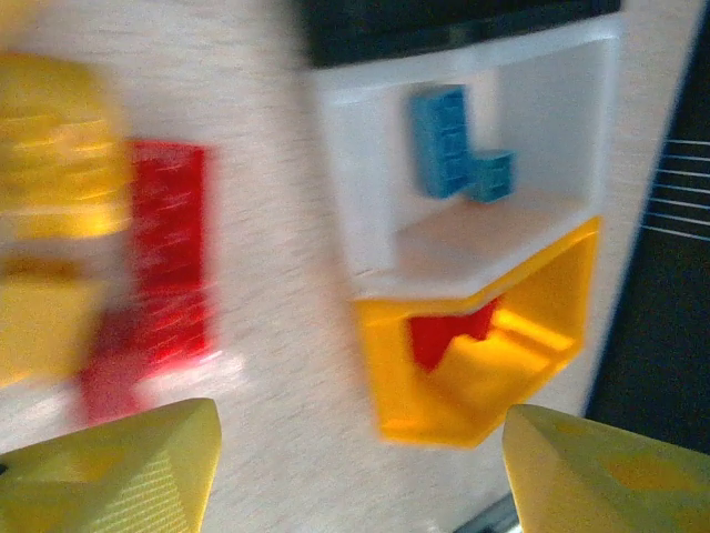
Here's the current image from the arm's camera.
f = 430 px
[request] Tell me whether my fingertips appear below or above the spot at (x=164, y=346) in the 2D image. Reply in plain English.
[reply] In the 2D image, the fingertips are below the spot at (x=164, y=346).
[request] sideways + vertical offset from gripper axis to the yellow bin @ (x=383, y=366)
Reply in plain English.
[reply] The in-plane displacement from the gripper axis to the yellow bin @ (x=383, y=366) amounts to 0.014 m right and 0.107 m down.
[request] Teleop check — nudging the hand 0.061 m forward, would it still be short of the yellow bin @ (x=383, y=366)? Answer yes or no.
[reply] Yes.
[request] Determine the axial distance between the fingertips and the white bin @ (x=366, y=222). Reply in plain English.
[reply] About 0.142 m along the axis.
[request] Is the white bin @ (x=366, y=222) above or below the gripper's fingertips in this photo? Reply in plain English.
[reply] The white bin @ (x=366, y=222) appears above the gripper's fingertips in the photo.
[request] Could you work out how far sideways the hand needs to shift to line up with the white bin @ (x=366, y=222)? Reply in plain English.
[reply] Roughly 0.002 m right for the white bin @ (x=366, y=222).
